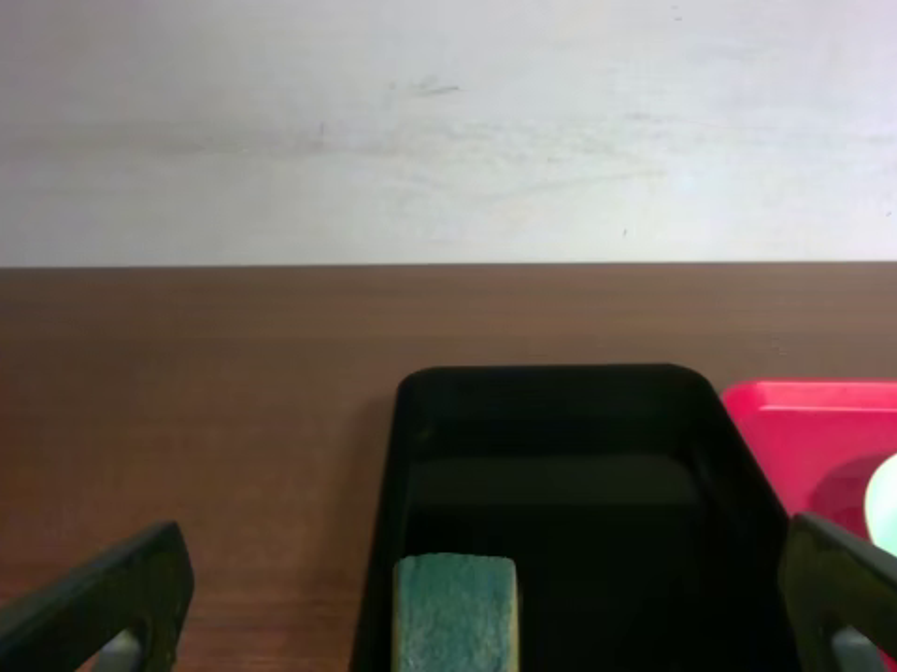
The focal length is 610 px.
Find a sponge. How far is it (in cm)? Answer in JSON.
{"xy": [455, 613], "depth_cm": 24.0}
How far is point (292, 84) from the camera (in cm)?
54.9
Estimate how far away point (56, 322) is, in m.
0.527
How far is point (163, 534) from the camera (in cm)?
8.8
